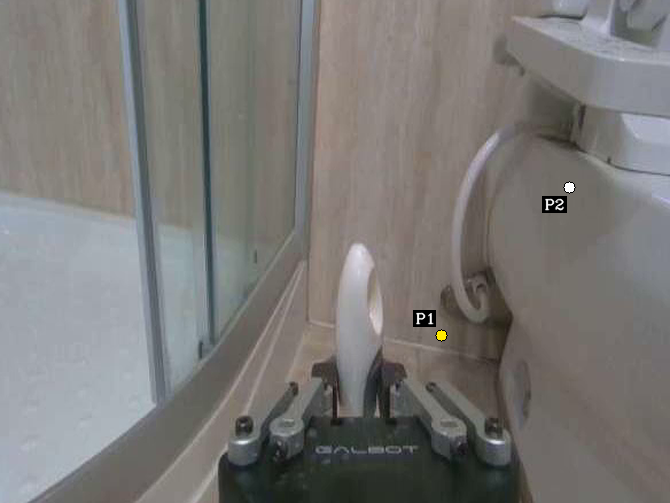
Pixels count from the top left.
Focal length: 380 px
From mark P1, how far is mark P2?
~43.9 cm
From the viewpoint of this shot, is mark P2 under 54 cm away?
Yes
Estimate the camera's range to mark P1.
~77.9 cm
